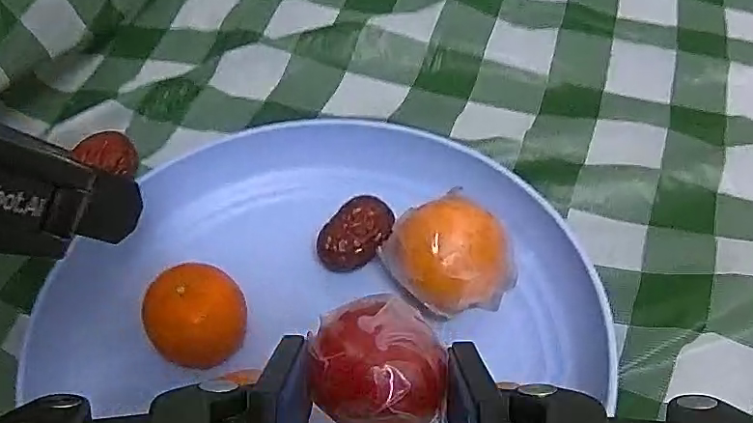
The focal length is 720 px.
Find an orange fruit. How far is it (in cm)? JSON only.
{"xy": [195, 309], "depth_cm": 23.3}
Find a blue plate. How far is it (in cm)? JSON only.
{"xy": [243, 205], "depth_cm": 28.6}
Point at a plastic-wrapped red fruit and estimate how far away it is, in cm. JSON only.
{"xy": [377, 361], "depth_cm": 12.9}
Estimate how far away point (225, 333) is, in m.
0.234
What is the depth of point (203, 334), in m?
0.232
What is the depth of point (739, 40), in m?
0.344
